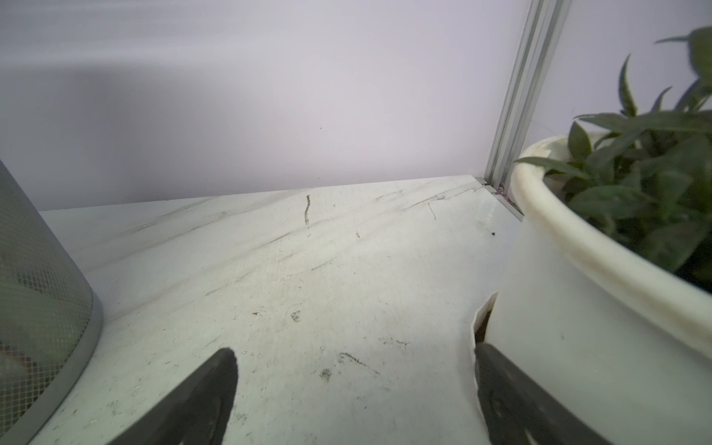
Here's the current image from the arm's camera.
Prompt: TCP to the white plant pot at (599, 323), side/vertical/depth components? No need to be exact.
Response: Right: 3 inches; up: 1 inch; back: 0 inches

